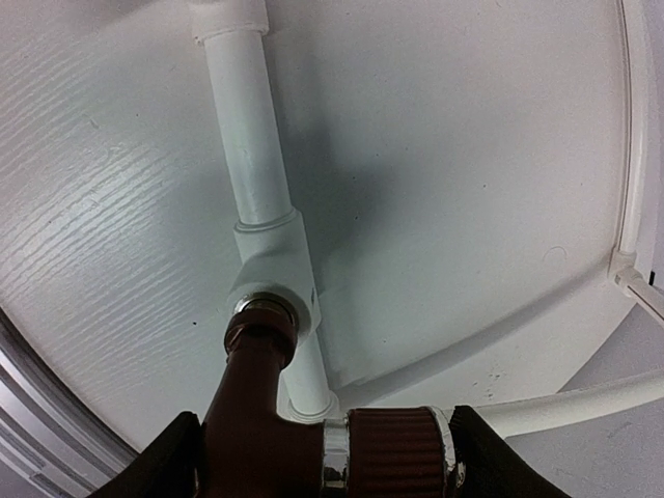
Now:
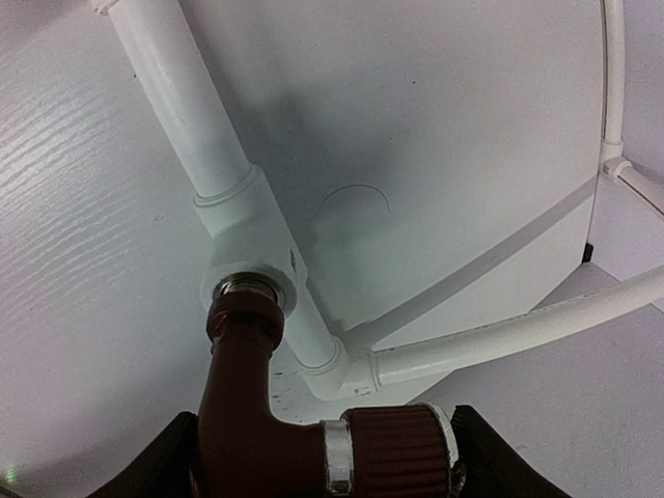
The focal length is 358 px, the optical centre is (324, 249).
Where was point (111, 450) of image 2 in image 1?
hidden
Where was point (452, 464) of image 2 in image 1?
on the gripper
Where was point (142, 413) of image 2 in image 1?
hidden
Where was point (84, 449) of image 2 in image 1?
hidden
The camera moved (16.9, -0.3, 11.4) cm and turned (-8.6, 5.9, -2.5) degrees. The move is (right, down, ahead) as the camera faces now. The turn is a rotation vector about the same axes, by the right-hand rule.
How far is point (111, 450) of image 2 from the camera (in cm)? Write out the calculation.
Match in image 1: hidden, so can't triangulate
Depth by eye ≈ 21.3 cm
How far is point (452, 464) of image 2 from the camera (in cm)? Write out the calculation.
Match in image 1: it moves with the camera, so can't triangulate
Depth by eye ≈ 7.1 cm
